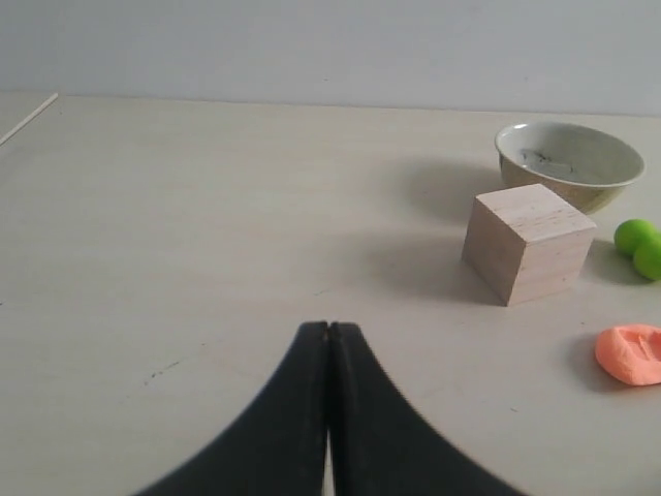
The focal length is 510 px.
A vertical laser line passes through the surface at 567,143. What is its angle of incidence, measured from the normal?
74 deg
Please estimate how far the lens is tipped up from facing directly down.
51 deg
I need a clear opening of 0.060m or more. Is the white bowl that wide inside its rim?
yes
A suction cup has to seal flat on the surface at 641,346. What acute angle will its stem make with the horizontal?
85 deg
